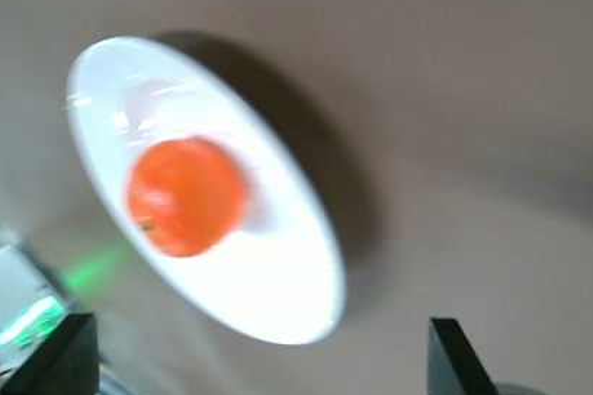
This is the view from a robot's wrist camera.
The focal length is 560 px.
If the robot's leftward approach in the camera view was meant to end in line with the orange seen at x=186, y=188, which error did it make, stopped short or overshot?
stopped short

During a right-to-left gripper sweep in the camera's view, is the orange seen at x=186, y=188 reached before or after the gripper's present spot?
after

